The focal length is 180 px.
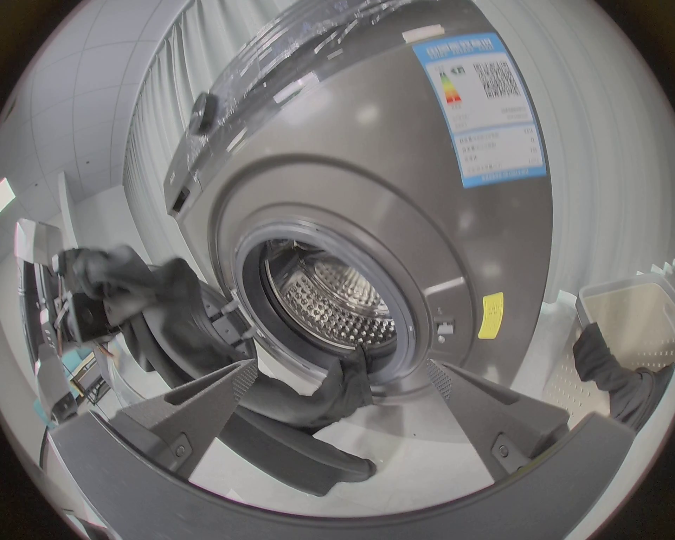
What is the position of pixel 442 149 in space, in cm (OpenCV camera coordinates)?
(7.3, -8.3, 10.2)

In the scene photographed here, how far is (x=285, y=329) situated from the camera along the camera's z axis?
1.341ft

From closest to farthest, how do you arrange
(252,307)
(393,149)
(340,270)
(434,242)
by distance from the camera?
(393,149), (434,242), (252,307), (340,270)

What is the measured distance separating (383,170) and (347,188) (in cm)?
3.7

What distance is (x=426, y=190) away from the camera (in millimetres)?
122

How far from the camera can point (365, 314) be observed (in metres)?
0.598

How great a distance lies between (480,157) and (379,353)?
34.7cm

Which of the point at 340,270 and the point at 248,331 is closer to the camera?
the point at 248,331

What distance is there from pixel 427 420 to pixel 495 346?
25.6cm

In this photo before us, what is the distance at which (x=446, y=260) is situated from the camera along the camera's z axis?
0.143 meters

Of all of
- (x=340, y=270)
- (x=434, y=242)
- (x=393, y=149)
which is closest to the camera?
(x=393, y=149)

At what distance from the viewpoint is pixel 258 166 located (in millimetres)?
177

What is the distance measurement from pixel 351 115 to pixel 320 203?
86mm

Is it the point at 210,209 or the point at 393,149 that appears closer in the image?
the point at 393,149

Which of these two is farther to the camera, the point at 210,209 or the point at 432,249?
the point at 210,209

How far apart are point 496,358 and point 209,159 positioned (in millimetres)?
442

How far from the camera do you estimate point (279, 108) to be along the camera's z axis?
0.424 feet

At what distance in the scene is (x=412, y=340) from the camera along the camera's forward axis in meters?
0.201

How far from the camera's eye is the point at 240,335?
36.8cm

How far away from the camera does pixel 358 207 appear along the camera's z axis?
0.161 m

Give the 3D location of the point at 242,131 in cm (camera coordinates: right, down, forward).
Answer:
(-10.5, -15.0, 15.6)

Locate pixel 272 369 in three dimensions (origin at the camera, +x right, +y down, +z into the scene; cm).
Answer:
(-19.7, 30.1, 48.7)
